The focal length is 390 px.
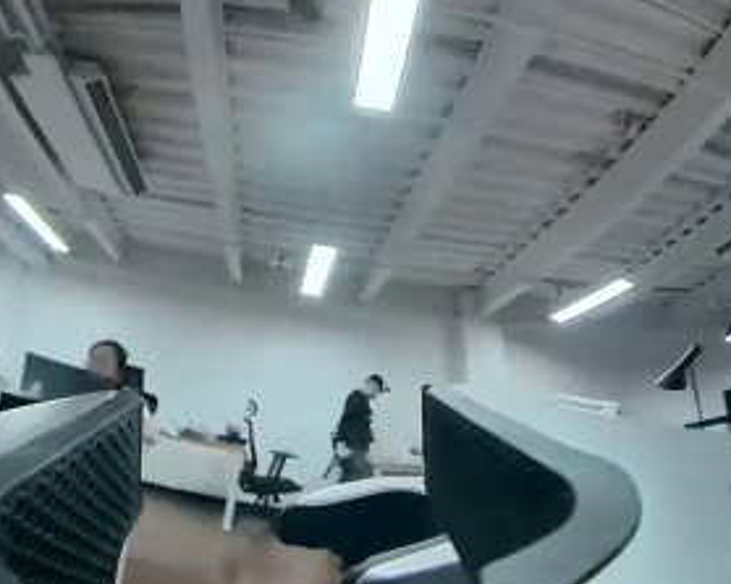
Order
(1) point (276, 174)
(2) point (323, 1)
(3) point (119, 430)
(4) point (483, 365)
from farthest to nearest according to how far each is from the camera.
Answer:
(4) point (483, 365), (1) point (276, 174), (2) point (323, 1), (3) point (119, 430)

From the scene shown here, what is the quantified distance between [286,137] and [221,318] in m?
2.616

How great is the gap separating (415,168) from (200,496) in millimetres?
4110

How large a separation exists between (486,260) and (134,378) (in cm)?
396.4

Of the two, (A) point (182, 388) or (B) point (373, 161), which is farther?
(A) point (182, 388)

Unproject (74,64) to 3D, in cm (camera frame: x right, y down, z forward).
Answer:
(-187.2, -141.5, 181.7)

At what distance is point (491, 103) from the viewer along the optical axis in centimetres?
225.4

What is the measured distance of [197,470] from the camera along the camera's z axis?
414.8 centimetres

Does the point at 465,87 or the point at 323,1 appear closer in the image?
the point at 323,1

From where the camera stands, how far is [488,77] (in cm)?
213.7

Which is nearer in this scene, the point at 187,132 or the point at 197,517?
the point at 187,132

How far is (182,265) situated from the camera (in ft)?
15.309

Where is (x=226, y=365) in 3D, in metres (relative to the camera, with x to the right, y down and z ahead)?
(-1.565, 0.900, 4.491)

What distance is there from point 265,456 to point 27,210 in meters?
3.633

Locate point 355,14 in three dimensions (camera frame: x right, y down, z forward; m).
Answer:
(0.001, -1.531, 1.864)

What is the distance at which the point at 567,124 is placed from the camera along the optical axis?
8.849 feet

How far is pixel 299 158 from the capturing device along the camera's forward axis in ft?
10.115

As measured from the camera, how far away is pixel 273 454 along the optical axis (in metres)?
4.016

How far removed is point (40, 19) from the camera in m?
1.467

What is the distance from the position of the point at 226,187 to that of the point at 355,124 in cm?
126.0

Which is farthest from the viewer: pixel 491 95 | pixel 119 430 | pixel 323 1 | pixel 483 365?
pixel 483 365

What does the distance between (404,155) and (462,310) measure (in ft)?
8.616

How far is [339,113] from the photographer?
261.9 cm
